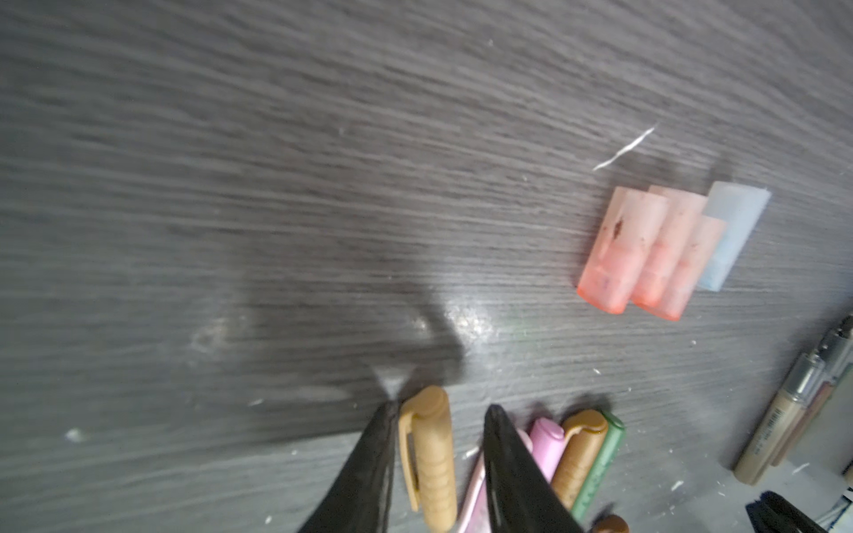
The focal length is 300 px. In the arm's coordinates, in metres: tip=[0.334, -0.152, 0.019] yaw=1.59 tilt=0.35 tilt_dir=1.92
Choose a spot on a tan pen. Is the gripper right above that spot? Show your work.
Tan pen: pixel (584, 426)
Where the gripper would land: (434, 426)
Offset right in the image ≈ 0.068 m
Offset up in the image ≈ -0.028 m
Image right, in the arm's axes = (cos(yaw), sin(yaw)) = (cos(1.59), sin(1.59)) = (-0.019, 1.000)
Image up, in the arm's axes = (-sin(yaw), cos(yaw)) = (-1.000, -0.019)
Move = offset right · image right + offset up · image up = 0.068 · (-0.019, 1.000) + (-0.028) · (-1.000, -0.019) = (0.027, 0.069) m
Goal = tip + move = (0.334, -0.152) + (0.027, 0.069) = (0.361, -0.083) m
Distance to move = √(0.027² + 0.069²) = 0.074 m
Lined up (within 0.02 m)? 0.074 ≥ 0.02, so no
